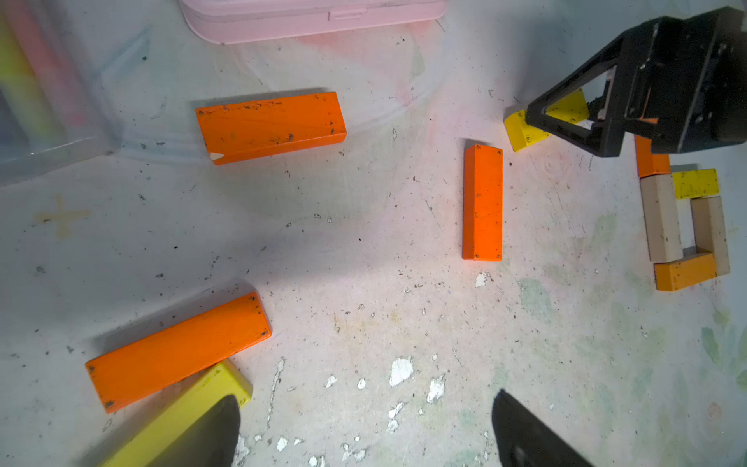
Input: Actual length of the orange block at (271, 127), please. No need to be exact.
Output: Around 9 centimetres, longest side.
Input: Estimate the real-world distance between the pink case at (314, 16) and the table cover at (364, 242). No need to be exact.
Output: That's roughly 14 centimetres.
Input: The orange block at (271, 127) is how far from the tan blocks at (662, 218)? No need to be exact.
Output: About 40 centimetres apart.
